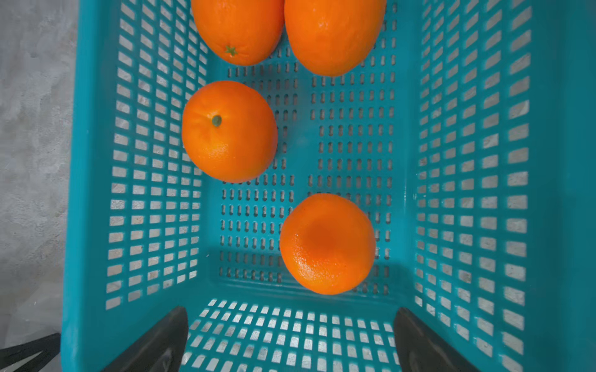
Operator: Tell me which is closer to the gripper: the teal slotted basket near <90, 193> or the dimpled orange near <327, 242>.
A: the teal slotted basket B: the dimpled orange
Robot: B
